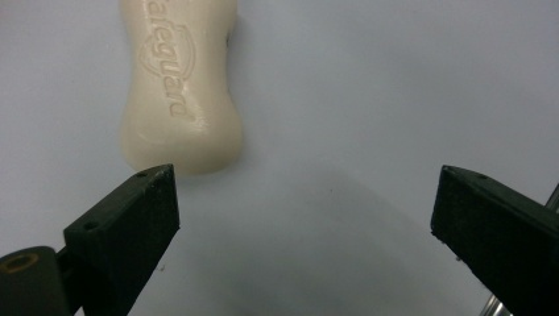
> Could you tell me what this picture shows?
A cream-coloured bar of Safeguard soap lies on a plain pale grey surface, with two black gripper fingers reaching in from the lower left and right.
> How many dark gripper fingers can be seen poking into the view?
There are two dark gripper fingers in view.
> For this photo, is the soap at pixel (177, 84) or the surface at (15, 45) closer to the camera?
The soap at pixel (177, 84).
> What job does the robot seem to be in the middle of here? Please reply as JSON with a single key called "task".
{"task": "approaching a bar of soap, probably to pick it up"}
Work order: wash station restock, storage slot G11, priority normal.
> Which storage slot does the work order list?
Slot G11
